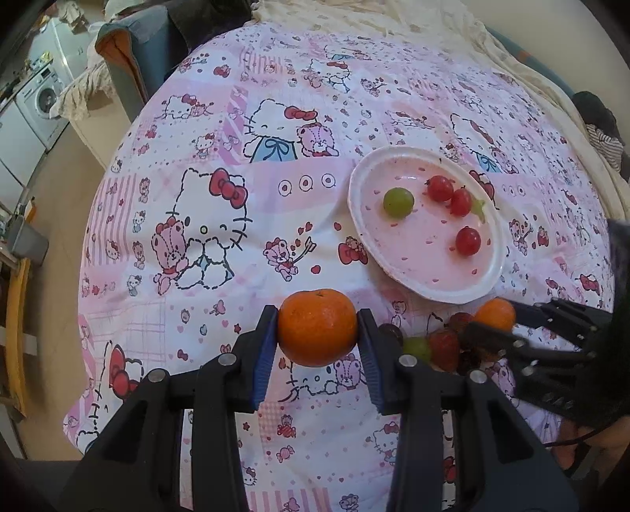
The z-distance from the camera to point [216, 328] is 0.170 m.
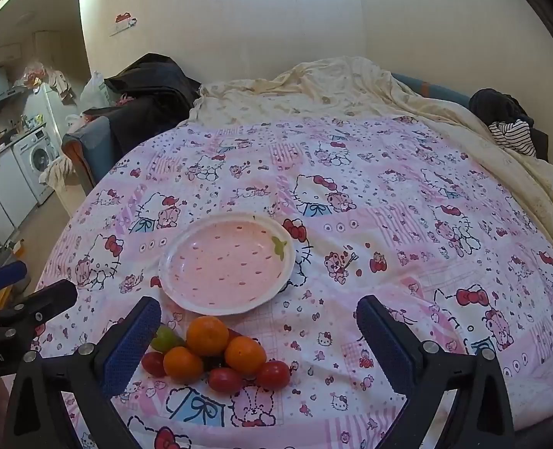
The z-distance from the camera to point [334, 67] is 1.249 m.
